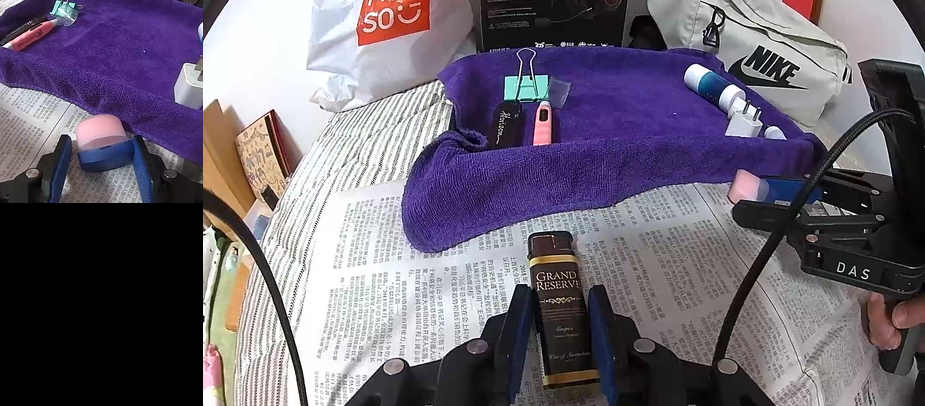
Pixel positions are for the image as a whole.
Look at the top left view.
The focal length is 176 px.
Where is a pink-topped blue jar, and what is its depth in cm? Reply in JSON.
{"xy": [100, 144], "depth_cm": 10.9}
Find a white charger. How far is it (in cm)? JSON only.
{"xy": [193, 84], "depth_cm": 12.1}
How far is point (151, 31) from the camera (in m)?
0.219
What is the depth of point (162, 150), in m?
0.122
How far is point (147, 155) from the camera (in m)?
0.093
